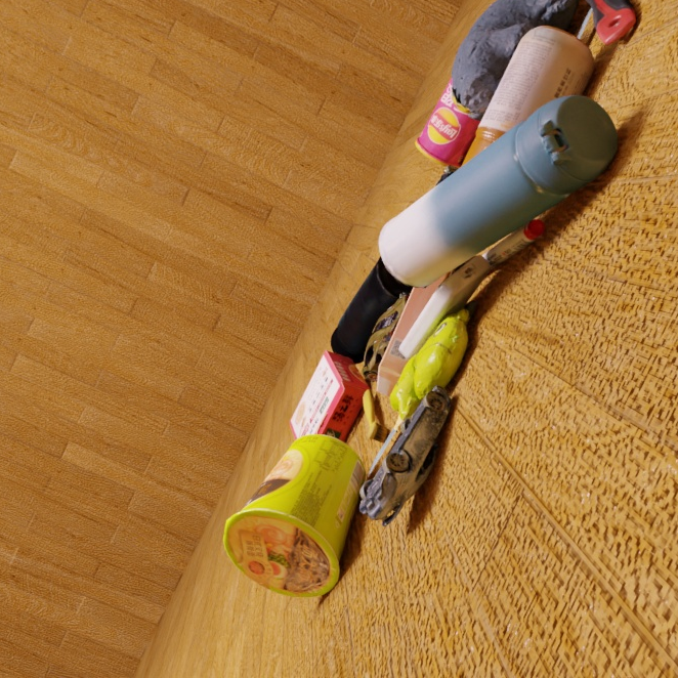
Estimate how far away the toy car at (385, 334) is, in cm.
105.9
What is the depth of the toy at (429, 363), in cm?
78.7
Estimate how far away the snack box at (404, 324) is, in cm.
93.7
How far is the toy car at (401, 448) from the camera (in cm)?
71.5
